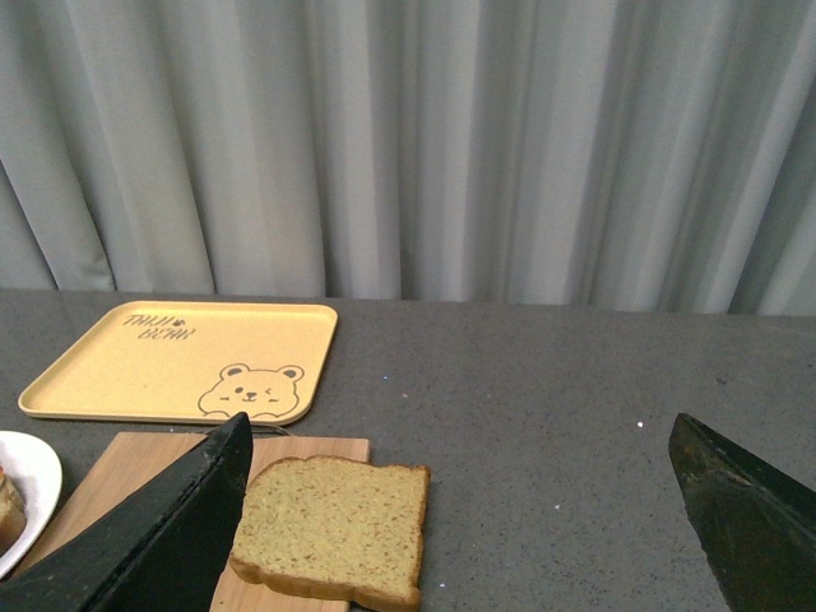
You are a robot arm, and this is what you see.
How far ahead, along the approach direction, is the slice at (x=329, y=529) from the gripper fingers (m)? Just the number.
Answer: 0.166
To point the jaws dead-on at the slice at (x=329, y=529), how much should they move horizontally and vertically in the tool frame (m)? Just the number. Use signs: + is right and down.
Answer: (-0.067, 0.256)
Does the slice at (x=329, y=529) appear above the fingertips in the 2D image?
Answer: no
